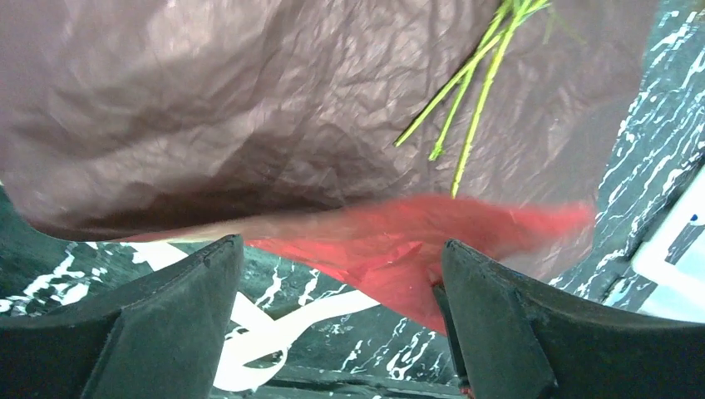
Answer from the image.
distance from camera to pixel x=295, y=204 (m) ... 0.28
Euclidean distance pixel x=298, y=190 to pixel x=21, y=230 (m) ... 0.17
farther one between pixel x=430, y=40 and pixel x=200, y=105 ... pixel x=430, y=40
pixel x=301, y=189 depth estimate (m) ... 0.28
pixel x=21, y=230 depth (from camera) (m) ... 0.21
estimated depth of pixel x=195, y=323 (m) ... 0.10
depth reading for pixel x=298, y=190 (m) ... 0.28
